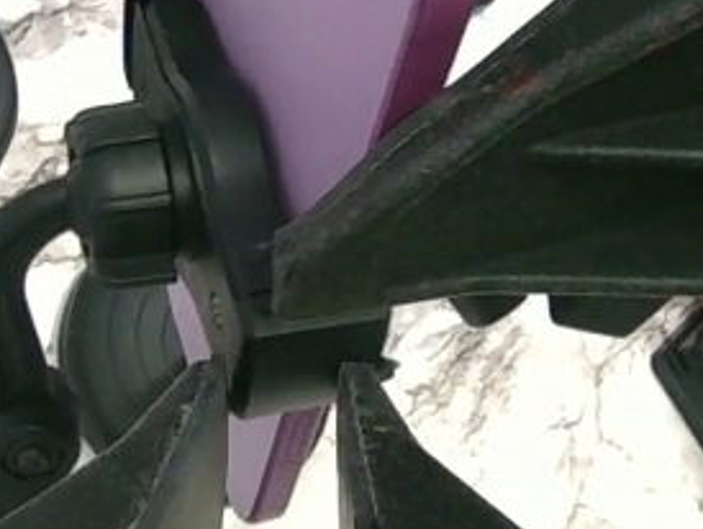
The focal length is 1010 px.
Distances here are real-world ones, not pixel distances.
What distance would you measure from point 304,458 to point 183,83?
0.244 feet

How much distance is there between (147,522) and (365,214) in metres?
0.04

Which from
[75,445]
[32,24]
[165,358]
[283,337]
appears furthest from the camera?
[32,24]

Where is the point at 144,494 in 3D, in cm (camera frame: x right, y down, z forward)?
(-2.0, 2.2, 9.6)

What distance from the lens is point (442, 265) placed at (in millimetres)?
133

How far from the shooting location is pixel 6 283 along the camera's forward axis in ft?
0.57

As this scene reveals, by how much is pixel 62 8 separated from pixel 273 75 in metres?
0.30

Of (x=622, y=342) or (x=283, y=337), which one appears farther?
(x=622, y=342)

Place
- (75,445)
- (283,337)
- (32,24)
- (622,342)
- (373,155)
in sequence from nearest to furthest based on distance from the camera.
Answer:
(373,155) < (283,337) < (75,445) < (32,24) < (622,342)

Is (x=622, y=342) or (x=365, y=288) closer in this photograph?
(x=365, y=288)

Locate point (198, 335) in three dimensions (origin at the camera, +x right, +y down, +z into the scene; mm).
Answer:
(-27, 12, 176)

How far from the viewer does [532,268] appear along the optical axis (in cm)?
13.7

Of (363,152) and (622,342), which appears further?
(622,342)

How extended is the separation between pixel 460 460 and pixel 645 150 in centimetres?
34.3

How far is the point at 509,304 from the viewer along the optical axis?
0.787 ft

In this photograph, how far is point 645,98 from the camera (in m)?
0.12

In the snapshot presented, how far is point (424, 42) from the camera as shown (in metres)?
0.11

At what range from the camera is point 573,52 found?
111 mm

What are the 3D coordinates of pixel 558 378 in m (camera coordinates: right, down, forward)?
(0.103, 0.057, 0.506)

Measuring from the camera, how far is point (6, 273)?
17.2 cm

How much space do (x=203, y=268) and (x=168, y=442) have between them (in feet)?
0.16

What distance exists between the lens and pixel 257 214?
148 mm

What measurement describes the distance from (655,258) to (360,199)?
0.05 meters
